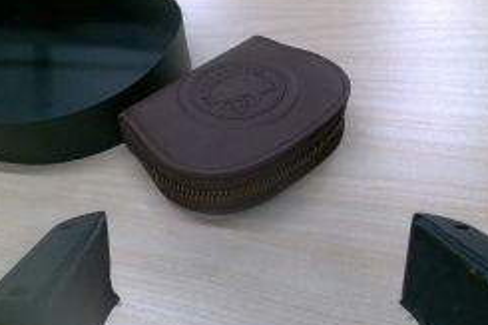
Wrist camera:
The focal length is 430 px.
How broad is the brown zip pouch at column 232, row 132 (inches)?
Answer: That'd be about 4.2 in.
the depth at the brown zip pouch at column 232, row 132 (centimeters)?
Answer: Estimated at 19.5 cm.
